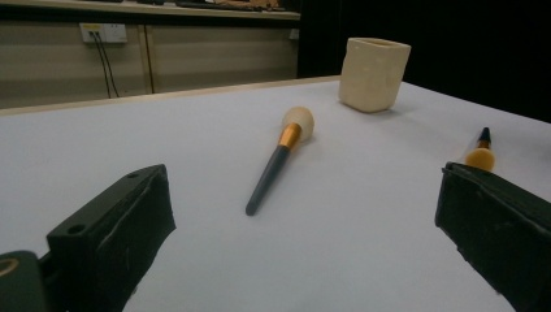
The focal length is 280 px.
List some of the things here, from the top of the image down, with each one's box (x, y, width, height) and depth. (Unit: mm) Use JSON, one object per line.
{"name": "white power outlet", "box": [79, 23, 48, 20], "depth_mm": 1220}
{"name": "beige ceramic cup", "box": [339, 38, 72, 75], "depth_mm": 434}
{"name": "makeup brush", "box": [246, 107, 68, 109], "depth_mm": 338}
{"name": "makeup brush", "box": [465, 127, 30, 45], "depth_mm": 322}

